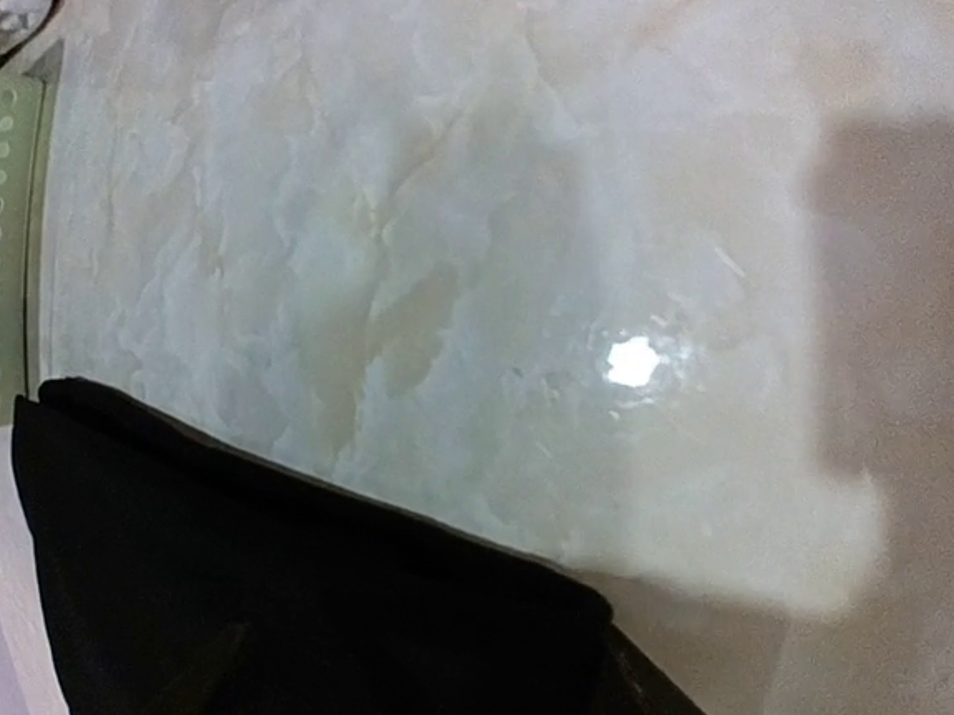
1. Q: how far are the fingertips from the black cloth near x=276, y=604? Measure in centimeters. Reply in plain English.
Straight-line range from the fingertips to the black cloth near x=276, y=604: 4.6 cm.
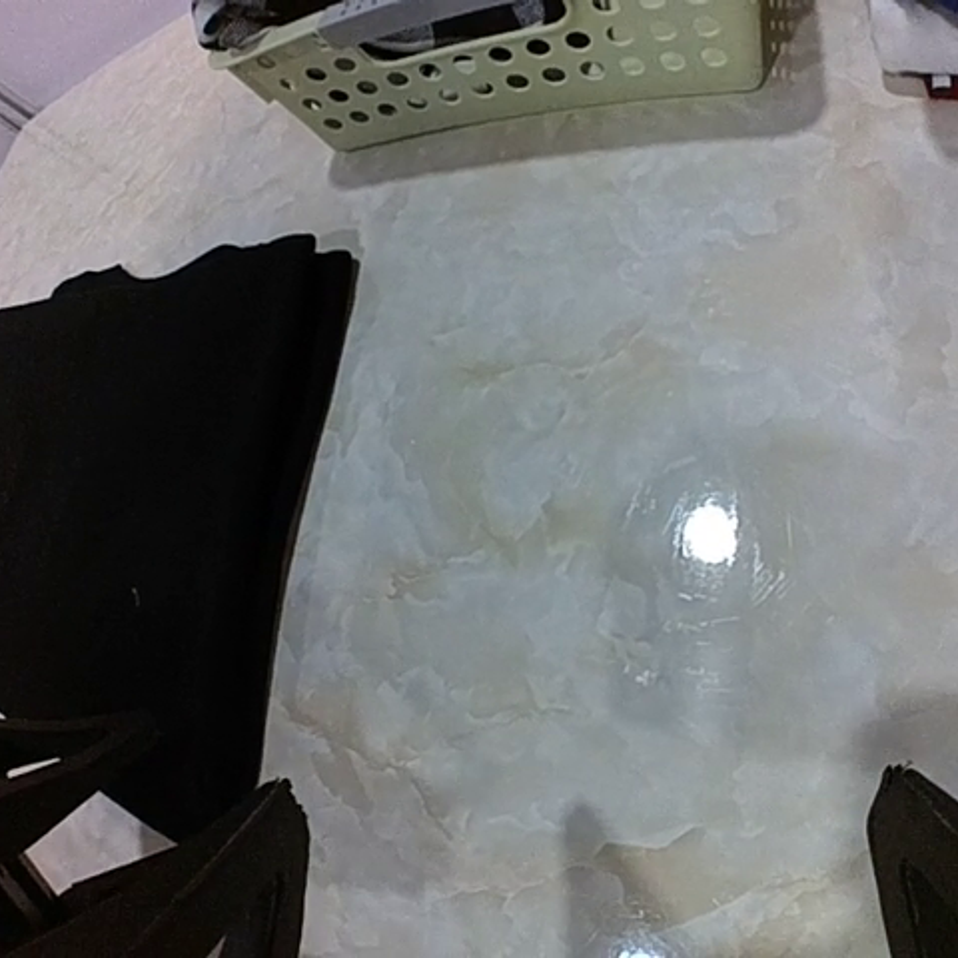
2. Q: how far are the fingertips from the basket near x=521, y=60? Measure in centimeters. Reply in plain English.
Straight-line range from the fingertips to the basket near x=521, y=60: 23.4 cm.
